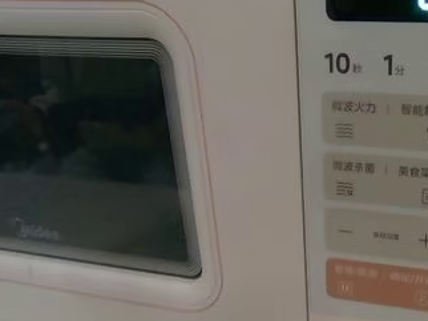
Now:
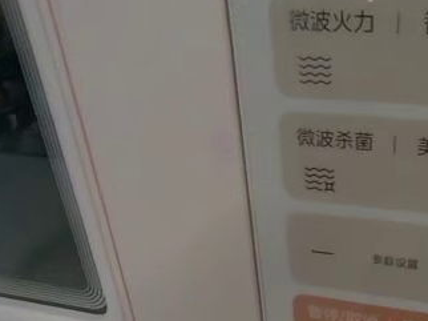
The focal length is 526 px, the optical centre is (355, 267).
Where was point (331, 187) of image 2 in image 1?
[351, 193]
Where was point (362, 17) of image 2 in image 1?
[369, 105]
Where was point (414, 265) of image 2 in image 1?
[396, 237]
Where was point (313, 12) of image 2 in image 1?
[344, 102]
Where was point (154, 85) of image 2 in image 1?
[254, 136]
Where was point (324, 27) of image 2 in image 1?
[350, 109]
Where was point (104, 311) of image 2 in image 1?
[199, 275]
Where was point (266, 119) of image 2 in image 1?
[316, 155]
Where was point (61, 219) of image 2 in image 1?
[181, 214]
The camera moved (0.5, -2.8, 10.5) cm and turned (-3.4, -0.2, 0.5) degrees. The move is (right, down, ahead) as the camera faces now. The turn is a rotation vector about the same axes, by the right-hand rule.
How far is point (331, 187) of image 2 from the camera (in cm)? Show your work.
Match in image 1: (351, 193)
Lens distortion: small
Corrected for the turn = (351, 193) rotated by (3.4, 0.2, -0.5) degrees = (352, 161)
Disparity in y = 161 - 187 = -26 px
Pixels from centre = 161 - 267 = -106 px
Depth = (focal length * move down - pixels from centre * move ahead) / disparity = (526 * (-2.8) - (-106) * 10.5) / (-26) = (-1472.8 - (-1113)) / (-26) = -359.8 / (-26) = 13.8 cm
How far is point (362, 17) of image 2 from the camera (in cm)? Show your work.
Match in image 1: (369, 105)
Lens distortion: small
Corrected for the turn = (369, 105) rotated by (3.4, 0.2, -0.5) degrees = (370, 70)
Disparity in y = 70 - 17 = 53 px
Pixels from centre = 70 - 267 = -197 px
Depth = (focal length * move down - pixels from centre * move ahead) / disparity = (526 * (-2.8) - (-197) * 10.5) / 53 = (-1472.8 - (-2068.5)) / 53 = 595.7 / 53 = 11.2 cm
